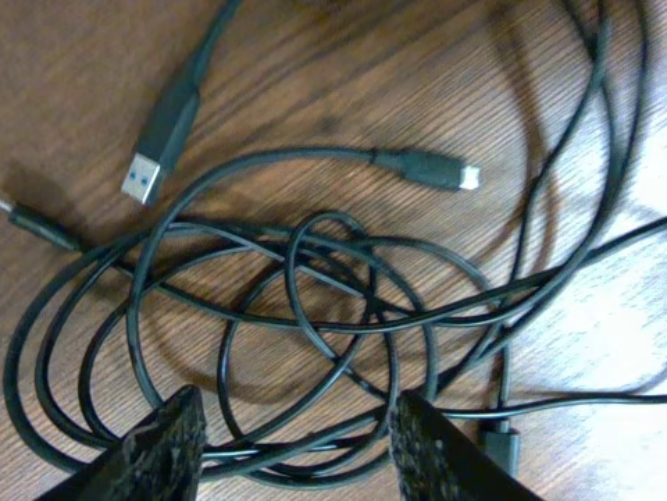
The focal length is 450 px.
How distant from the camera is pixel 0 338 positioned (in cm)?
14.8

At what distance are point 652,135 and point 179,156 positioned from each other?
17.6 centimetres

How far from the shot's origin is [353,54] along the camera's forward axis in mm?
155

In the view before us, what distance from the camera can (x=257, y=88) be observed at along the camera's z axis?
151 millimetres

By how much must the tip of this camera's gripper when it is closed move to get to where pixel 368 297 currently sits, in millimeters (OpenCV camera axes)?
(19, -18, 65)

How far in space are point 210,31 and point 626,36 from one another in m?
0.150

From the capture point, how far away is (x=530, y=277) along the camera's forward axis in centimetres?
16.5

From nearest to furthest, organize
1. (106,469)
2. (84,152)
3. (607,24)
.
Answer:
(106,469), (84,152), (607,24)

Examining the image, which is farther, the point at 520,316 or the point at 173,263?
the point at 520,316

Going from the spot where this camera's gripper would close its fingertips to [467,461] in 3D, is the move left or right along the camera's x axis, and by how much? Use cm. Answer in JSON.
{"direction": "right", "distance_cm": 2.6}

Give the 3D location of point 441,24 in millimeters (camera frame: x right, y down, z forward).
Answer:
(37, -79, 159)

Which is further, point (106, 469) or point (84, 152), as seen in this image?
point (84, 152)

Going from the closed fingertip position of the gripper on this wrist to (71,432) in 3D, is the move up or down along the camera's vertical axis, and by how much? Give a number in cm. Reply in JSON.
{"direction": "down", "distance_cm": 2.7}

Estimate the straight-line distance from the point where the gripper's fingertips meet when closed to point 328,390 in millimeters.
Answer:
78

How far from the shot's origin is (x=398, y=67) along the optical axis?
0.158 m

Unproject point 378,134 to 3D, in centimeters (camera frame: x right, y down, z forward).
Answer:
(1.6, -4.1, 16.0)

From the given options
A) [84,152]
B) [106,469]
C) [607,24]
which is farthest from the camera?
[607,24]

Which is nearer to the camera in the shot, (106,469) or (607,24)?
(106,469)

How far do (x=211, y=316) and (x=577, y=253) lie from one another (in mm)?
133

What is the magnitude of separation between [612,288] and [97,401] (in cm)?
20.1

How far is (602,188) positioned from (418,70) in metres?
0.085

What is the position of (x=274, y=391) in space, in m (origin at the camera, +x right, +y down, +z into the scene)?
(-0.022, 0.053, 0.167)

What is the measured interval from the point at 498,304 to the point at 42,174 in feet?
0.554

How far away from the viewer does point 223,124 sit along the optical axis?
0.151m

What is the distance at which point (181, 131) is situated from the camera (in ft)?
0.464

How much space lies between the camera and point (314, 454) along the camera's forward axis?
0.171 metres

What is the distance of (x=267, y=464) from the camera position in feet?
0.459
